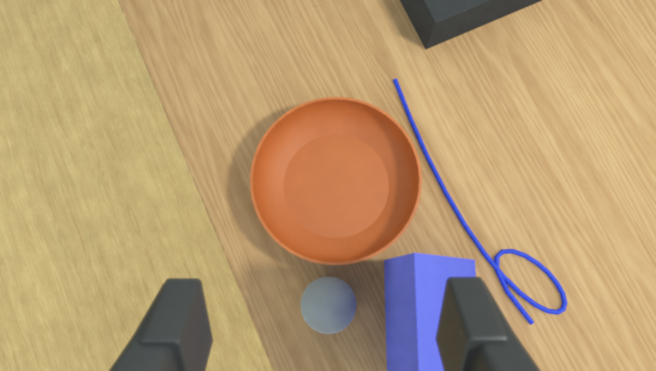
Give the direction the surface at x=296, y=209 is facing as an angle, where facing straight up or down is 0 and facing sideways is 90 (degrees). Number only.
0
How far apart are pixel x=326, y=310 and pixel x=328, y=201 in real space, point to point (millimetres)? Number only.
94
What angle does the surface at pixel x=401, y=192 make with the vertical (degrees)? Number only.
52
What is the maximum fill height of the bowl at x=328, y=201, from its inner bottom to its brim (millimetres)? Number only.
29
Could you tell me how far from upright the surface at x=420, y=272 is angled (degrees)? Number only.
25
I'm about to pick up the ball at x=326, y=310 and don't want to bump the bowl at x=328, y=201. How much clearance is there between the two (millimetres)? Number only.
10
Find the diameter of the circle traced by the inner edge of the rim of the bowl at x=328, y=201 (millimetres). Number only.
131
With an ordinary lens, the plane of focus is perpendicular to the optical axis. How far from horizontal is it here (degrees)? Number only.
11
